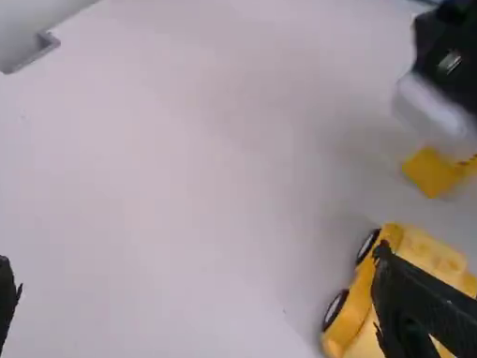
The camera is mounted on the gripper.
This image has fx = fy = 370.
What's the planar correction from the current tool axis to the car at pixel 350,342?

The lateral and vertical move bringing the gripper in line with the car at pixel 350,342 is 3.2 in to the right and 4.2 in down.

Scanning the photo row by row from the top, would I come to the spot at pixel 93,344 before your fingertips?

No.

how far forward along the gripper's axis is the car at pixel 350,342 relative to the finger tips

In the pointing direction, the distance still to close between the jaws and the car at pixel 350,342 is 2.2 in.

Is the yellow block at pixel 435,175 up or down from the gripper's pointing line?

To aim directly at the yellow block at pixel 435,175, the end effector must shift, in its own frame, down.

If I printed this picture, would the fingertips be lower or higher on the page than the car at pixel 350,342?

In the picture, the fingertips appear higher than the car at pixel 350,342.

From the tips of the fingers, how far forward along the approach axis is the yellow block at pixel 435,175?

The approach-axis offset between the TCP and the yellow block at pixel 435,175 is 6.2 in.

